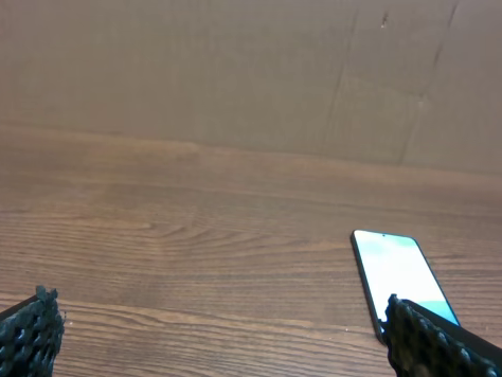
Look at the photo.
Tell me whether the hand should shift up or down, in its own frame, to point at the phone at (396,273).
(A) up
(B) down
B
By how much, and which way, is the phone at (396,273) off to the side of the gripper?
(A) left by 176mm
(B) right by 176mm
B
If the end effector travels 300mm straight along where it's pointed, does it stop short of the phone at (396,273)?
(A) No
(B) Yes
A
